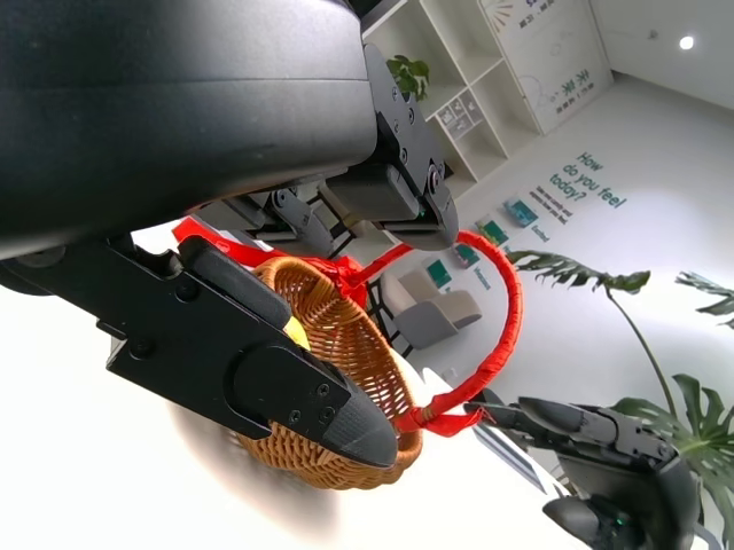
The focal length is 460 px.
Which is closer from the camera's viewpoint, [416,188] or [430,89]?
[416,188]

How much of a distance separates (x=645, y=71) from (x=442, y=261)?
204.3cm

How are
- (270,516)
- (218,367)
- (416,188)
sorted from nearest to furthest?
(218,367)
(416,188)
(270,516)

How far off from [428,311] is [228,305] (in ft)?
9.57

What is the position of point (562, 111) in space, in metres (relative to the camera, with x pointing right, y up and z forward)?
(1.577, 1.363, 3.761)

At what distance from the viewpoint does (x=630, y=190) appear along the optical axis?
3089 millimetres

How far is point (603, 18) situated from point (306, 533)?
13.140ft

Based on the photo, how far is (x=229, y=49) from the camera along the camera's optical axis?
6.3cm

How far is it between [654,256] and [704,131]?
0.98 meters

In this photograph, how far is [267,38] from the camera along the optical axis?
0.07m

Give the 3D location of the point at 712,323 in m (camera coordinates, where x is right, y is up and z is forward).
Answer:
(1.816, -0.261, 2.406)

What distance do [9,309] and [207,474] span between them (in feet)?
0.44

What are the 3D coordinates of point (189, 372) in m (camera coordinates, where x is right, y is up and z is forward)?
(-0.036, -0.019, 0.089)

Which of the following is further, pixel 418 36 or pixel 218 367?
pixel 418 36

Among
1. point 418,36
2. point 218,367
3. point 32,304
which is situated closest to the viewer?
point 218,367

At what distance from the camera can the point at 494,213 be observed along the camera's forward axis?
3736mm

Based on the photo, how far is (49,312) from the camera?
0.796 feet

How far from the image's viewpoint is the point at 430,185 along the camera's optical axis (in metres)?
0.14

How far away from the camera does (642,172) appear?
121.98 inches

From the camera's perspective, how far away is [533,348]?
293.0cm

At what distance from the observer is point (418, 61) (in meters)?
3.63

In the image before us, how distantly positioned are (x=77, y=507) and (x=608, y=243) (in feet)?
10.78
